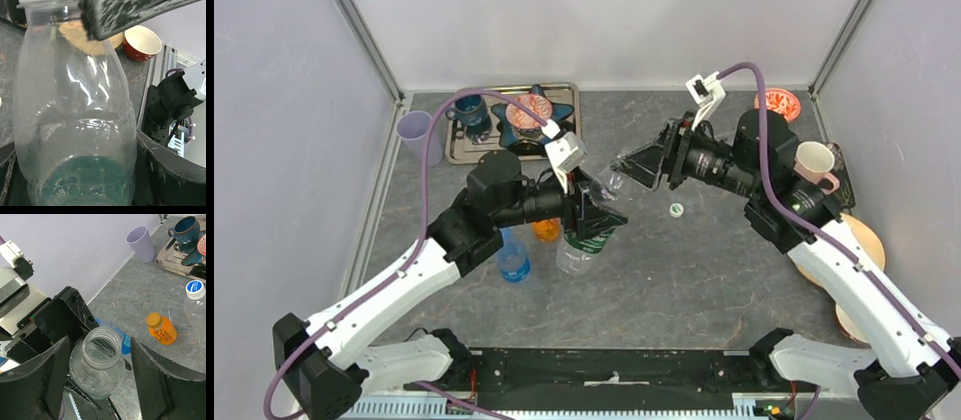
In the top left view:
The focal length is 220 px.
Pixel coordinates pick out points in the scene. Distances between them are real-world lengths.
point (196, 179) ↔ point (190, 180) distance - 4 mm
point (160, 93) depth estimate - 493 mm
point (165, 123) vs point (174, 31) nearer camera - Point (165, 123)
direct distance point (174, 31)–point (165, 123) - 345 mm
excess range of point (113, 63) relative to point (196, 179) - 24 mm
